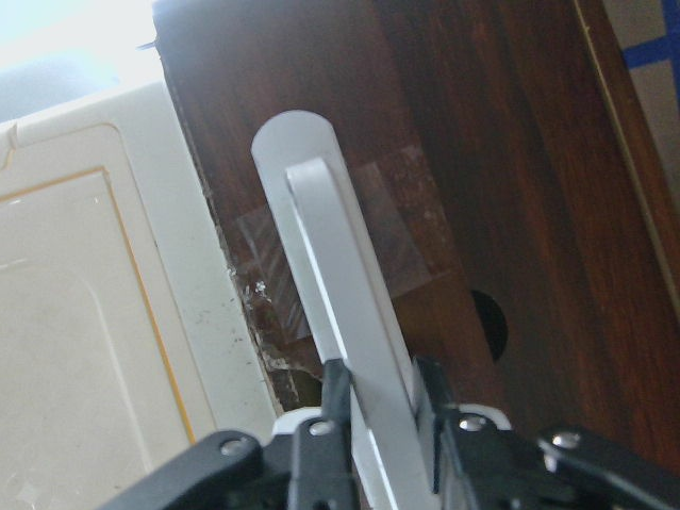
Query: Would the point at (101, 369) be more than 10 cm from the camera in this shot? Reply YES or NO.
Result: YES
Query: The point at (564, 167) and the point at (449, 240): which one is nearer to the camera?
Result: the point at (449, 240)
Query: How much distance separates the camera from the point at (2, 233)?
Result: around 21.9 cm
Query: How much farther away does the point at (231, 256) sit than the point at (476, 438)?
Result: around 8.0 cm
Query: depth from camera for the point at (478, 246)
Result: around 22.3 cm
